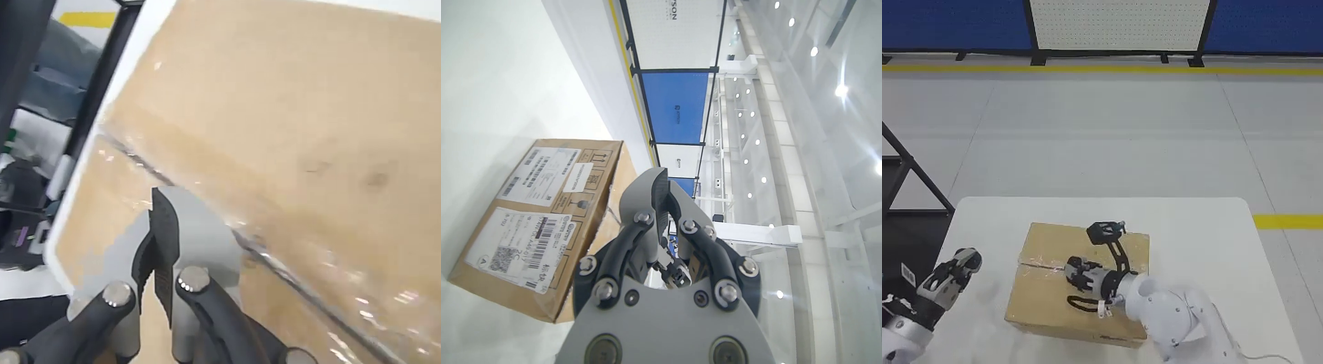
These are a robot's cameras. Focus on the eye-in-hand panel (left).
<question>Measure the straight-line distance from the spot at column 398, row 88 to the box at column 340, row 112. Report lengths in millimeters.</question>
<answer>23</answer>
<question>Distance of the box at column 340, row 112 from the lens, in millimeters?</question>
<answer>144</answer>
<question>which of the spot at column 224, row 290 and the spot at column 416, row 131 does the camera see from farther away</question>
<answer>spot at column 416, row 131</answer>
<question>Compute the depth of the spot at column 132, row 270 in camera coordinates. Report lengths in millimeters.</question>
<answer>88</answer>
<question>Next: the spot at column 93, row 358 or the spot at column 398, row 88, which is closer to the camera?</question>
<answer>spot at column 93, row 358</answer>
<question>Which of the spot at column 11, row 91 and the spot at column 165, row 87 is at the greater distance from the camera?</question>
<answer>spot at column 11, row 91</answer>
